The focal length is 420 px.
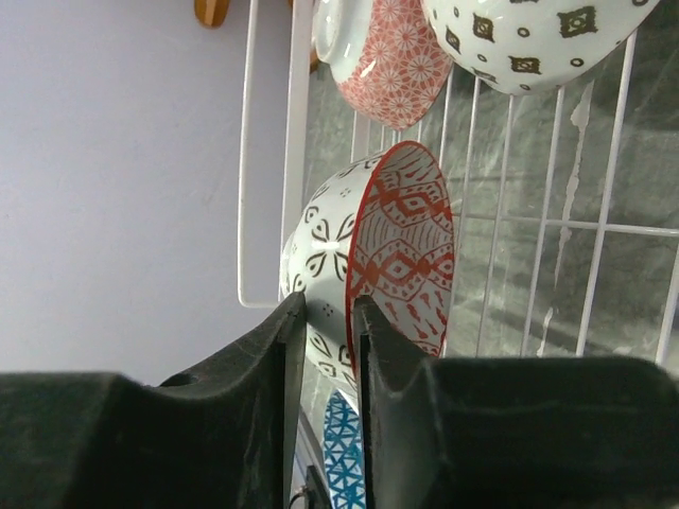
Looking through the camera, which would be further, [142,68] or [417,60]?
[142,68]

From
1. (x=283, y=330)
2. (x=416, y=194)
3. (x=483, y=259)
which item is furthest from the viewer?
(x=483, y=259)

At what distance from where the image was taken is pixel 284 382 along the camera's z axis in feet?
0.302

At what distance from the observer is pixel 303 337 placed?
0.138 meters

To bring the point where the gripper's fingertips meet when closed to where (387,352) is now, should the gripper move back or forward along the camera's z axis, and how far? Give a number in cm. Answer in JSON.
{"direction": "back", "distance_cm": 6.0}

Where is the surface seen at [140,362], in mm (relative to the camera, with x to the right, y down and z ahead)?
(-334, 178, 668)

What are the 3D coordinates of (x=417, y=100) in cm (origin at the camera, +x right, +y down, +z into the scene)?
(4.1, -8.8, 24.2)

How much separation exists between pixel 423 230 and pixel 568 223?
71 millimetres

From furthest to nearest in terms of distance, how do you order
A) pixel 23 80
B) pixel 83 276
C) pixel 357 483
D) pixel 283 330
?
pixel 83 276 → pixel 23 80 → pixel 357 483 → pixel 283 330

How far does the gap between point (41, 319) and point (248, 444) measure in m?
0.703

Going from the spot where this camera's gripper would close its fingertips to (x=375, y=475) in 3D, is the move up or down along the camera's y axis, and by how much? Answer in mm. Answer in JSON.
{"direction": "down", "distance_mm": 26}

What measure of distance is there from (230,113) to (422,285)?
523mm

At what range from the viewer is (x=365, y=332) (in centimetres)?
10.4

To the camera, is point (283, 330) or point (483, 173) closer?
point (283, 330)

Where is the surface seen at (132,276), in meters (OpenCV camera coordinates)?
(-0.331, 0.038, 0.637)

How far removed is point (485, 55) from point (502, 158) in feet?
0.355

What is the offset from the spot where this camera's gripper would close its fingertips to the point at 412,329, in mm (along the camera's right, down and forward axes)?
(35, 22, 56)

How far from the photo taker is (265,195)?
679 mm

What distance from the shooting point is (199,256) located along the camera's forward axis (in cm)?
66.5

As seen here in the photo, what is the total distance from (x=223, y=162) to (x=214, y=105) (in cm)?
8.5

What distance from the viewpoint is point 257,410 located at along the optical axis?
0.065m

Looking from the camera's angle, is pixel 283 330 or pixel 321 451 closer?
pixel 283 330

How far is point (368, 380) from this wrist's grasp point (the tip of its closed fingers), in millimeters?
55

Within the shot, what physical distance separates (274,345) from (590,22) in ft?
0.449

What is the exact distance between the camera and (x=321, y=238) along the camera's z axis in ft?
0.508

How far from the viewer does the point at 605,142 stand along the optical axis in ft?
0.619

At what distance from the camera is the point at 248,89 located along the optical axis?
284 millimetres
